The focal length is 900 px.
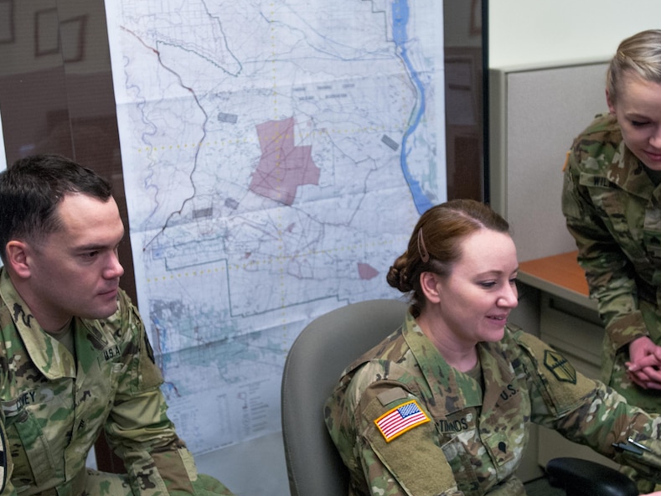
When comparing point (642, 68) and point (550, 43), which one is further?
point (550, 43)

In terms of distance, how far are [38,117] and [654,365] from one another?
144 centimetres

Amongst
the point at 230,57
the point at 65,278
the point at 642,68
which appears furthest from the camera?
the point at 230,57

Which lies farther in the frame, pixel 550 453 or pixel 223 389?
pixel 550 453

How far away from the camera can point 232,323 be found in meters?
2.30

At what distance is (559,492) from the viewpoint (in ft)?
9.23

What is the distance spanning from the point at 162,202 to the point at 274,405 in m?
0.66

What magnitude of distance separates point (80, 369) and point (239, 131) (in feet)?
2.73

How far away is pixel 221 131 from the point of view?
7.14 ft

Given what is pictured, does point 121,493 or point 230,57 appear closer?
point 121,493

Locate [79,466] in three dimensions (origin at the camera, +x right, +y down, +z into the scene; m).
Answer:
(-0.45, 0.39, 1.61)

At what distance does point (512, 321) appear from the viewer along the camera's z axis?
2773mm

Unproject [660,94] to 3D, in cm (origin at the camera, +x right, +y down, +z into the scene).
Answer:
(62, -29, 170)

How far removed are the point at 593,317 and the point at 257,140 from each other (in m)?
1.10

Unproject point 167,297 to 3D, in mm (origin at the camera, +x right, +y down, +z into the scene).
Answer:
(-399, 120, 2199)

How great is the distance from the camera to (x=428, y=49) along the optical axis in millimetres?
2450

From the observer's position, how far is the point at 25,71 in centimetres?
192

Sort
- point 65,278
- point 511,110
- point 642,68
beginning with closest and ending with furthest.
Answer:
point 65,278, point 642,68, point 511,110

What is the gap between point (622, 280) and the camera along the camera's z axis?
210 cm

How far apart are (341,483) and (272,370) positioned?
84 centimetres

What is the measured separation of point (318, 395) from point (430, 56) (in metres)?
1.19

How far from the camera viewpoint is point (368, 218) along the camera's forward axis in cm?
245

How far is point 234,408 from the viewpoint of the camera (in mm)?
2355
